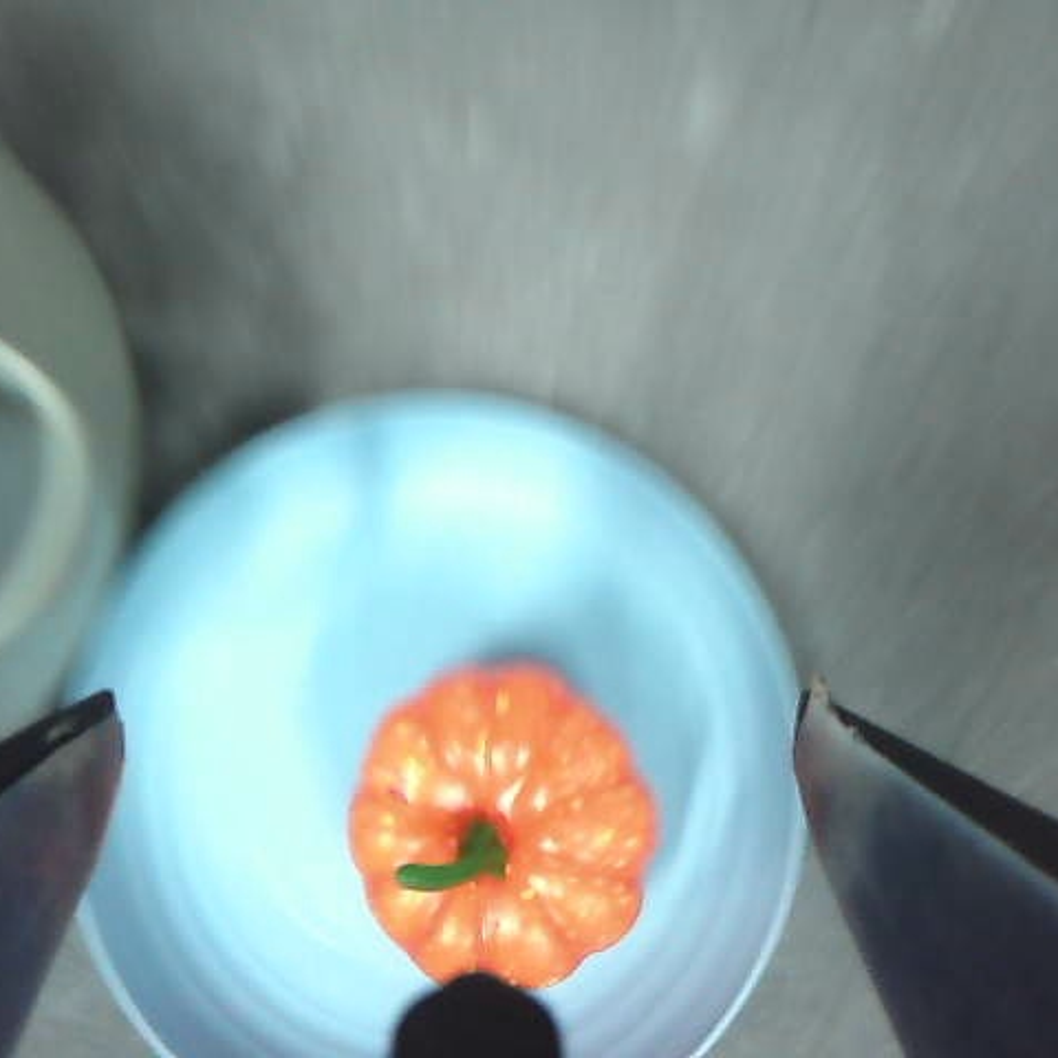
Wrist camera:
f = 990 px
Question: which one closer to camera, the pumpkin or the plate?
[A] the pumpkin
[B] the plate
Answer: [A] the pumpkin

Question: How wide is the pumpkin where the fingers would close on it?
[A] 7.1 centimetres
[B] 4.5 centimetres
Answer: [A] 7.1 centimetres

